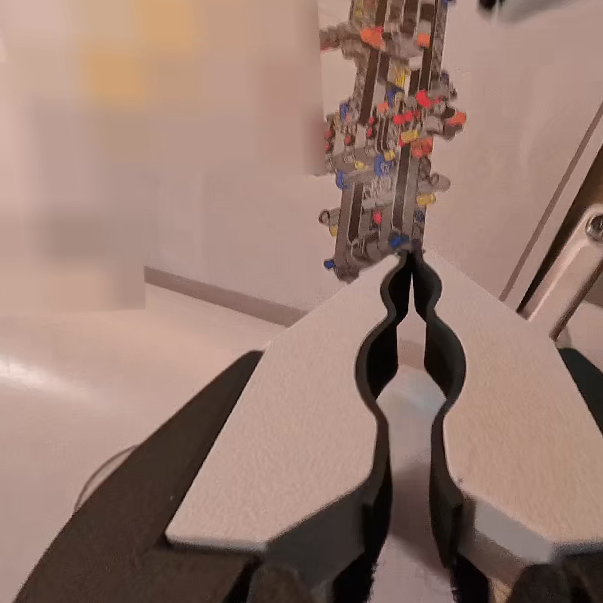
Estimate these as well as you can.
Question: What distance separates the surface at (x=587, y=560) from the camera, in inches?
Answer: It's 2.1 in away.

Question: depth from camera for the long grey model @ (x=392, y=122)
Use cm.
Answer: Roughly 19.0 cm.

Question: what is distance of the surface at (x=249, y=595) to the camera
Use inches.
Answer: Its depth is about 2.4 in.

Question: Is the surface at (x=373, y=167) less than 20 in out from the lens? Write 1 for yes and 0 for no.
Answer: 1

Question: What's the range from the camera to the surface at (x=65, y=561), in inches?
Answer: Roughly 2.7 in.

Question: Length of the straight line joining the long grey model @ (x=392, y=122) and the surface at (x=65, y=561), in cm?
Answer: Approximately 17.0 cm.

